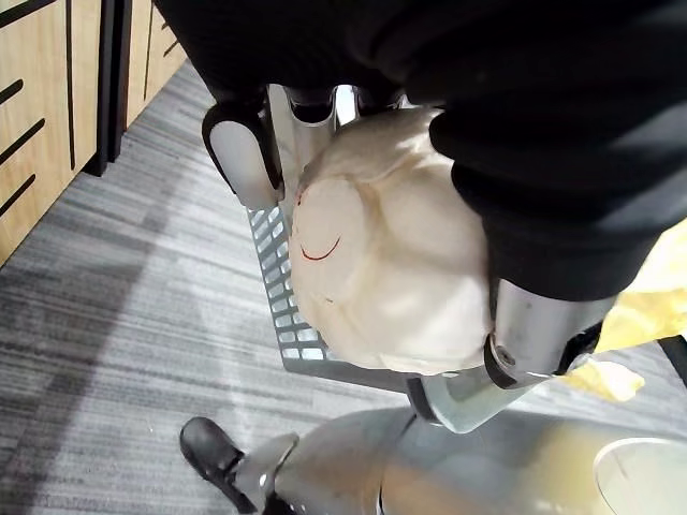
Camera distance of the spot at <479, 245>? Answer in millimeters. Roughly 79 mm.
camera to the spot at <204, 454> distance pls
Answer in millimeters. Roughly 551 mm.
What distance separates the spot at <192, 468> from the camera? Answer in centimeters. Roughly 57.8 cm.
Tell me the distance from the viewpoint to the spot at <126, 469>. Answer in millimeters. Roughly 538 mm.
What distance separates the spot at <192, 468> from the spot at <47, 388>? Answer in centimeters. Roughly 27.4 cm.
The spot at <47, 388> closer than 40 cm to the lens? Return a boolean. False
